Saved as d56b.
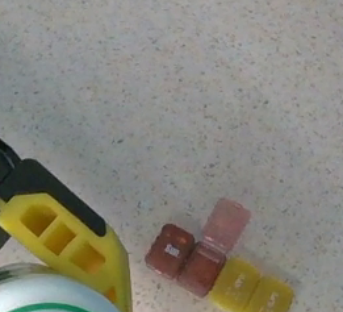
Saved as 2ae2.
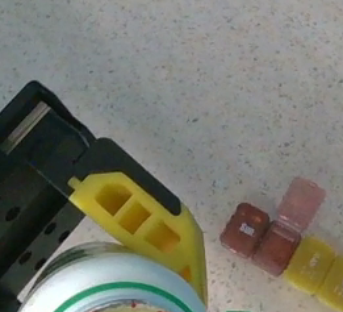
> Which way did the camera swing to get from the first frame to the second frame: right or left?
Left
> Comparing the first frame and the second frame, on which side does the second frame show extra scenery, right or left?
Left
